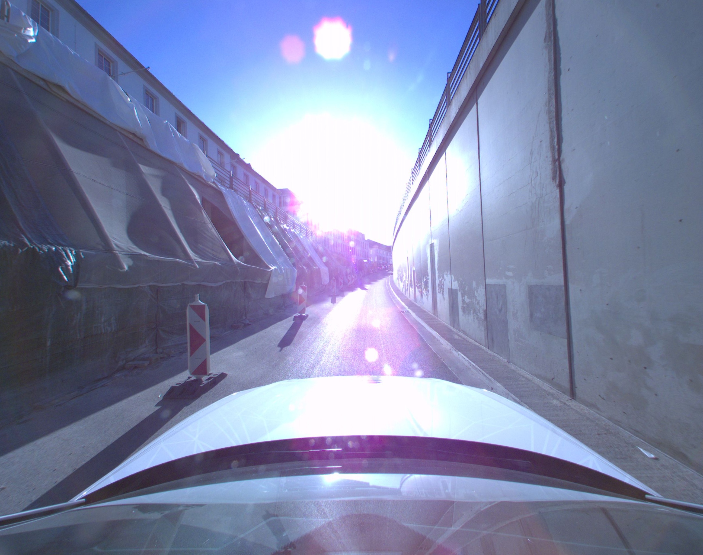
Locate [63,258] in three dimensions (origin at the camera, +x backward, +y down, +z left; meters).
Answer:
(-3.48, -0.23, 3.88)

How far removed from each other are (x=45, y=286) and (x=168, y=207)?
12.8 feet

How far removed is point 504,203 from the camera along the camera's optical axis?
13.8 ft

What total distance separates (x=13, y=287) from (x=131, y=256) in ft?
5.42

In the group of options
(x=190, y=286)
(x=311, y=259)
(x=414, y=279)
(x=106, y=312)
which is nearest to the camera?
(x=106, y=312)

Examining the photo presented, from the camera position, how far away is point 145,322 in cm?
494

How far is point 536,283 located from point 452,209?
3618 millimetres

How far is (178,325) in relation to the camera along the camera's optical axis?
5845 millimetres

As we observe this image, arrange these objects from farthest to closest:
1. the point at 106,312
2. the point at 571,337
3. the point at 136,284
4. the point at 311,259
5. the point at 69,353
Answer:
the point at 311,259 > the point at 136,284 > the point at 106,312 > the point at 69,353 > the point at 571,337

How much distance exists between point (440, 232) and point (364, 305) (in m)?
6.30

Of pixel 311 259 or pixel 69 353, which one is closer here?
pixel 69 353

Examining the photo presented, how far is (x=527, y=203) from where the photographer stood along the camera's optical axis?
11.8 feet

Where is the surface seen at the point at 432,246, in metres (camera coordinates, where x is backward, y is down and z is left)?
(-8.81, -0.99, -2.55)

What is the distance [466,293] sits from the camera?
5968 mm

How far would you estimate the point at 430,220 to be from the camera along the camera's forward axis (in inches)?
354

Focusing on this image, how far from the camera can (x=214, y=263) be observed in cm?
703

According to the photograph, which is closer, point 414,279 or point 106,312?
point 106,312

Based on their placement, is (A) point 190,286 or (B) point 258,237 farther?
(B) point 258,237

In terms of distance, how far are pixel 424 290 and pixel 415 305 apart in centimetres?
128

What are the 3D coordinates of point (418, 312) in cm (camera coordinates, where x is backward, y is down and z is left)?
(-989, 134, -234)

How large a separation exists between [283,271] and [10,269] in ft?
29.7

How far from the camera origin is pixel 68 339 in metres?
3.64

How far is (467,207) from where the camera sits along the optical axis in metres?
5.69
